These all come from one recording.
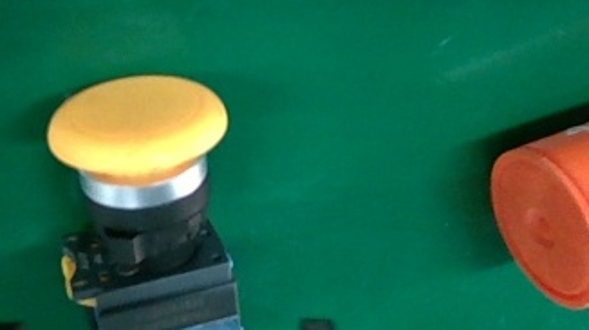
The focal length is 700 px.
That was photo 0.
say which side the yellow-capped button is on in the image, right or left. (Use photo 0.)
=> Left.
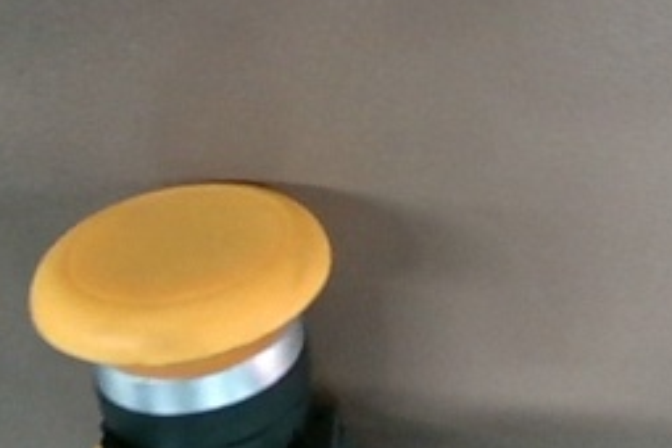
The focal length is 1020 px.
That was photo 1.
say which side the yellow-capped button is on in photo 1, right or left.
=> Left.
